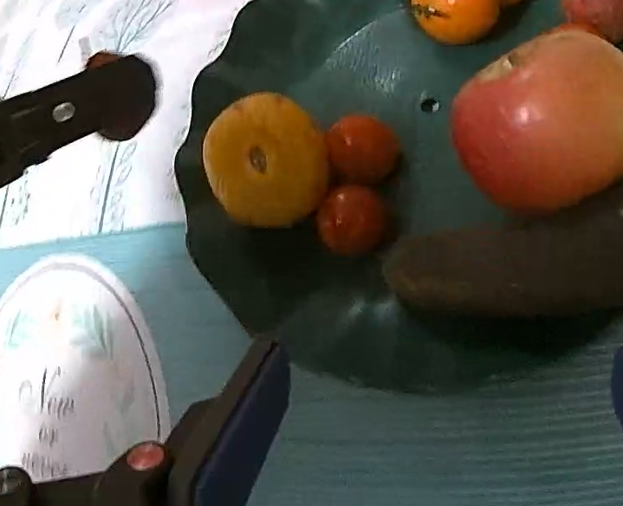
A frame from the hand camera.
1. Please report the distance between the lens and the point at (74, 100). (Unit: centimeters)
I'd say 13.7cm.
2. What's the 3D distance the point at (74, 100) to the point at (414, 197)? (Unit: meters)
Close to 0.135m.
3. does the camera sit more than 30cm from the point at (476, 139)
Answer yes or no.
no
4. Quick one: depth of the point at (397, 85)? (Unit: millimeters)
Roughly 233mm.
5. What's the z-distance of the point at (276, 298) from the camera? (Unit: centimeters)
It's roughly 21.1cm from the lens.
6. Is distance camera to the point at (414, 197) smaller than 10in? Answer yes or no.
yes
